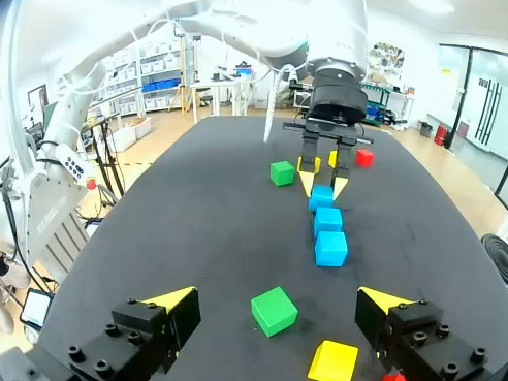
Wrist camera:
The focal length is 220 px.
The width across the blue cube at (330, 243) works out to 35 millimetres.
The blue cube at (330, 243) lies at roughly 236 millimetres from the camera.
The estimated distance from the green cube at (273, 309) to the blue cube at (330, 243) is 102 millimetres.
Relative to the camera, the green cube at (273, 309) sits at a depth of 170 millimetres.
